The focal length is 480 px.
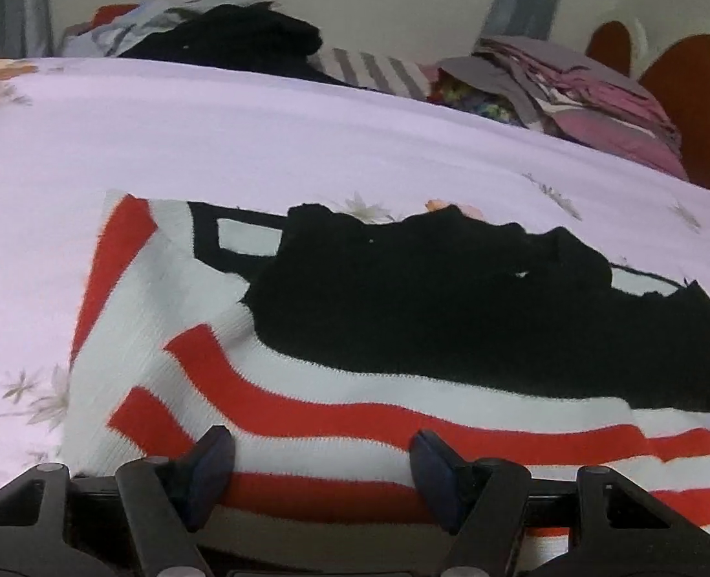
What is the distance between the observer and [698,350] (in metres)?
0.257

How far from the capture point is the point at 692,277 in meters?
0.375

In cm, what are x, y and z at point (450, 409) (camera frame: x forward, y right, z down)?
(18.2, 3.8, 4.7)

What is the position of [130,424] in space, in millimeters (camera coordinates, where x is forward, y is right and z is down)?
(135, -70, 42)

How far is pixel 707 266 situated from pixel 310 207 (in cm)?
41.0

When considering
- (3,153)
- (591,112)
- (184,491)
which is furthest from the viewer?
(591,112)

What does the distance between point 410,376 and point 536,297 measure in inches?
4.06

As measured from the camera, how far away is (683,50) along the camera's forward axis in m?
1.169

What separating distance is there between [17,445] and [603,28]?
2.150 metres

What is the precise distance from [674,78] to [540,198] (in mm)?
1378

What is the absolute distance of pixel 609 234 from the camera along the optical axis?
378 millimetres

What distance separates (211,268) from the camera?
0.218 meters

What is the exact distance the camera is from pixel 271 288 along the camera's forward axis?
20.8 cm

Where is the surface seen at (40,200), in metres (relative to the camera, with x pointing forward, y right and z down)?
(0.244, -0.188, -0.057)

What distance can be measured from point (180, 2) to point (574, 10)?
4.960 ft

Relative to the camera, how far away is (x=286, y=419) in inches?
6.63

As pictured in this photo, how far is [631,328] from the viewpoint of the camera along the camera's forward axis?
10.19 inches

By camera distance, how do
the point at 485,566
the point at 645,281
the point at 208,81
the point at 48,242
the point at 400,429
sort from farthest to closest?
the point at 208,81
the point at 645,281
the point at 48,242
the point at 400,429
the point at 485,566

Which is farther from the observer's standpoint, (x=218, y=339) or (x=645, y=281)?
(x=645, y=281)

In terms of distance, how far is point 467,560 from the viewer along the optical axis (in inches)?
2.51

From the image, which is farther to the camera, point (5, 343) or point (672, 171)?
point (672, 171)

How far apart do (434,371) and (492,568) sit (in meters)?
0.137

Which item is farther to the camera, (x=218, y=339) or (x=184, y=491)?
(x=218, y=339)
